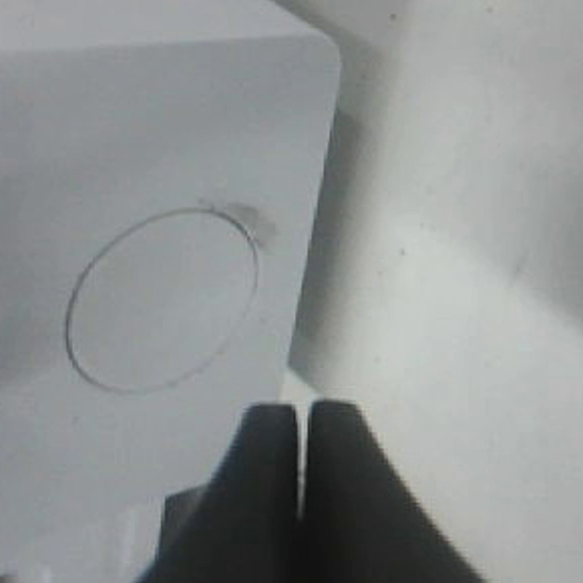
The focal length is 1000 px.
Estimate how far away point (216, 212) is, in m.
0.16
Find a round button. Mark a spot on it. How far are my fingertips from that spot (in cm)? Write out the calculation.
Where the fingertips would meet: pixel (293, 476), depth ≈ 12.0 cm
Round button: pixel (161, 300), depth ≈ 16.3 cm
Ahead = object depth - fingertip depth = 16.3 - 12.0 = 4.3 cm
Right of the fingertips ≈ -2.1 cm
Down from the fingertips ≈ -1.8 cm
Straight-line distance = sqrt(ahead^2 + right^2 + down^2) = sqrt(4.3^2 + (-2.1)^2 + (-1.8)^2) = 5.1 cm
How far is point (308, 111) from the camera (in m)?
0.16
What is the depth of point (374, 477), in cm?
9.7
